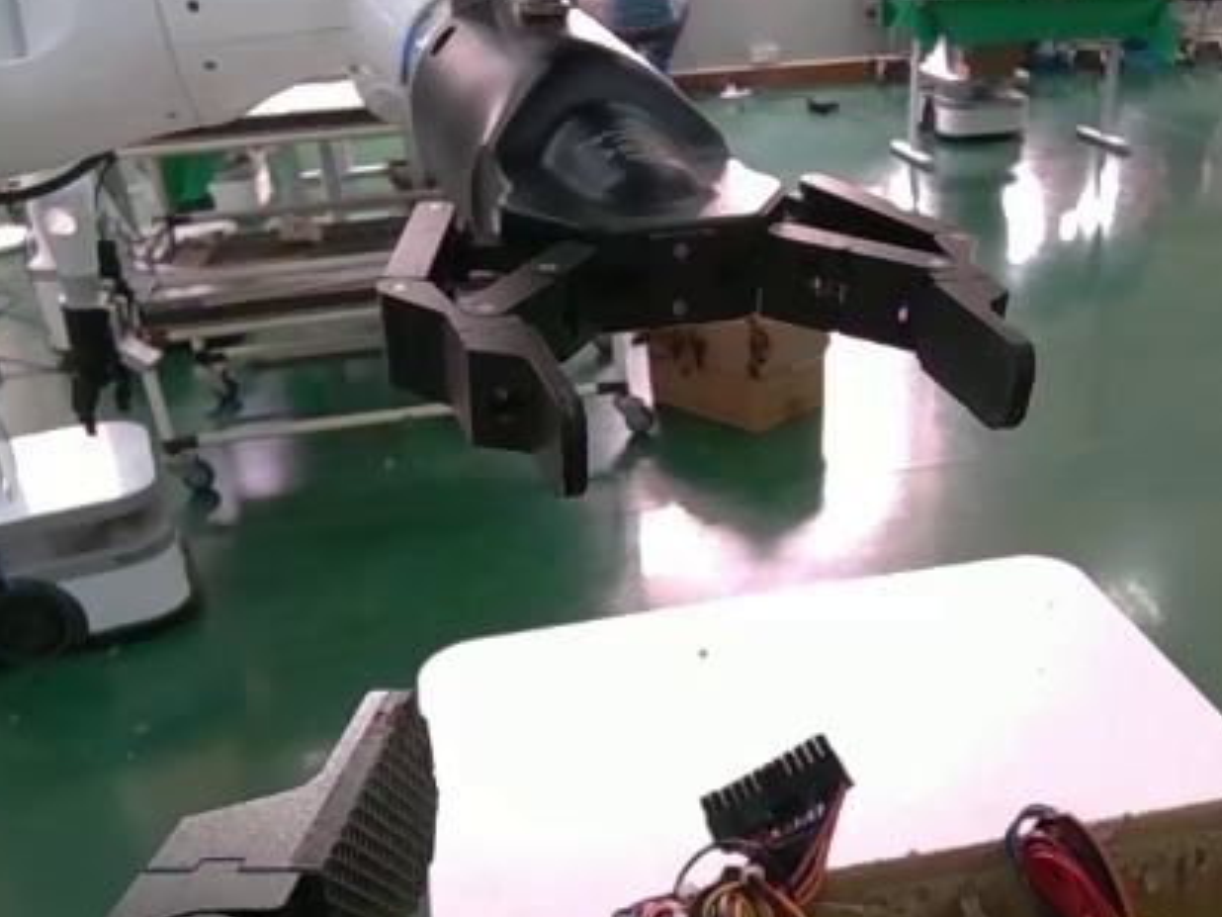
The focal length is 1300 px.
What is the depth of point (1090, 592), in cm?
112.8
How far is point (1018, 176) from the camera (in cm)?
515.7
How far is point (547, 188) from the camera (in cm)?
35.7
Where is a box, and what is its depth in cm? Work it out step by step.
Position in the image: (731, 369)
Endpoints: (651, 375), (823, 375)
Size in pixels = 823 - 651 = 172 px
True size ≈ 42.2 cm
Depth = focal length * true size / size in pixels = 1300 * 42.2 / 172 = 319.0 cm
